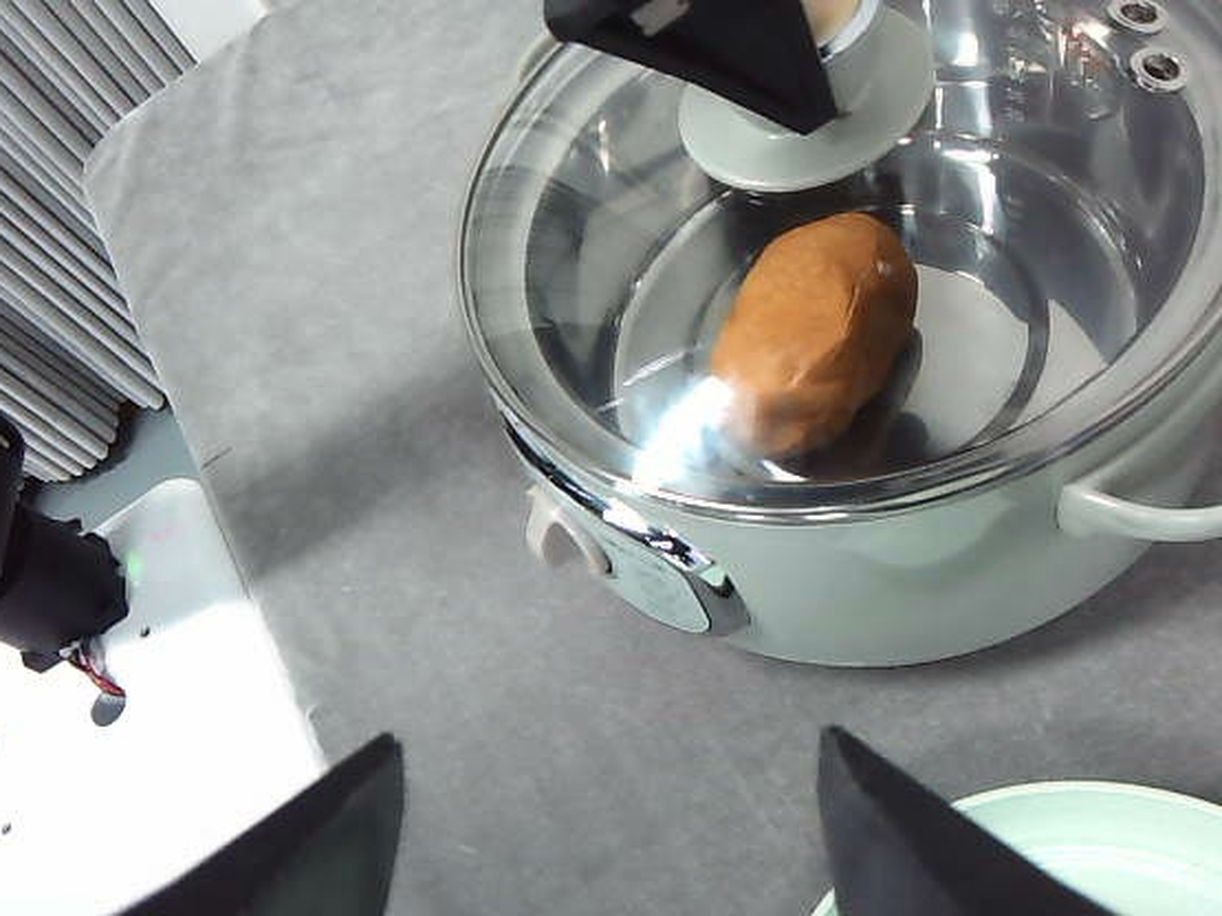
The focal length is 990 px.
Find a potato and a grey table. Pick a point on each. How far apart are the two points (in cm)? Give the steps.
Potato: at (820, 331), depth: about 32.0 cm
Grey table: at (459, 729), depth: about 41.3 cm
Difference across the image: about 19.6 cm
Depth difference = 41.3 - 32.0 = 9.3 cm
Distance = sqrt(difference across the image^2 + depth difference^2) = sqrt(19.6^2 + 9.3^2) = 21.7 cm
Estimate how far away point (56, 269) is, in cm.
145.3
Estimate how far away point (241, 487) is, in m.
0.511
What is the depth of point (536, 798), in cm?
39.0
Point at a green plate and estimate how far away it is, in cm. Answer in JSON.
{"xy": [1117, 884], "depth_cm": 31.2}
